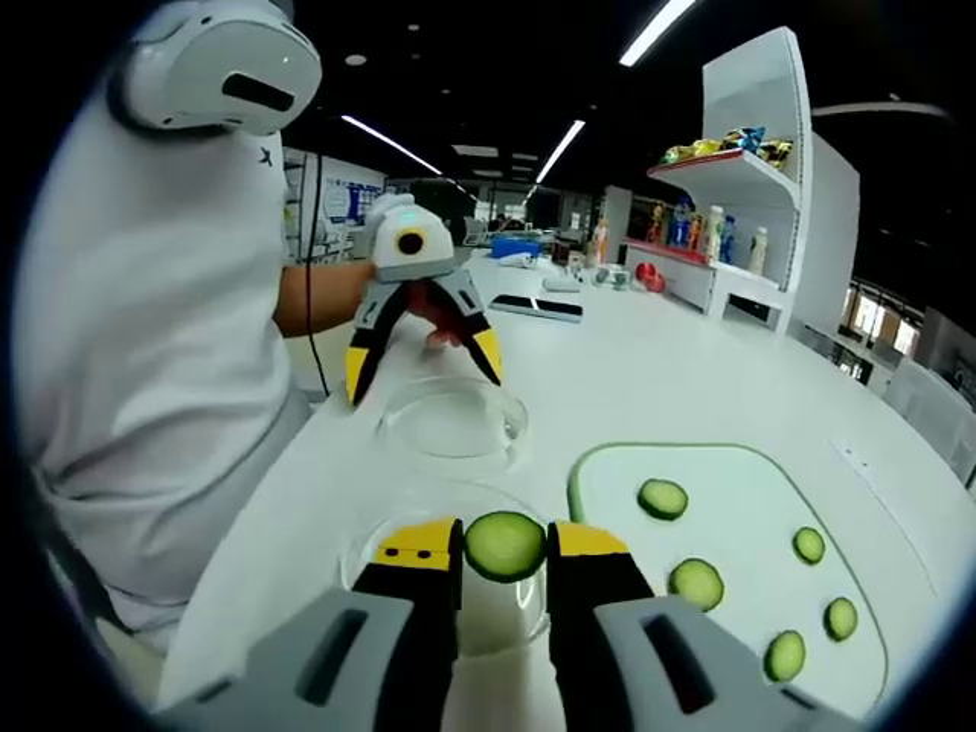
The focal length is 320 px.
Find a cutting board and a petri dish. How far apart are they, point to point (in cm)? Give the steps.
Cutting board: pixel (740, 522), depth ≈ 15.1 cm
Petri dish: pixel (449, 426), depth ≈ 23.8 cm
Gap across the image ≈ 20.5 cm
Depth gap = 23.8 - 15.1 = 8.7 cm
Distance = sqrt(gap across the image^2 + depth gap^2) = sqrt(20.5^2 + 8.7^2) = 22.3 cm
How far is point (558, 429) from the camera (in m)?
0.249
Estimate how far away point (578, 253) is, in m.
1.175
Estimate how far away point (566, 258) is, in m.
1.233
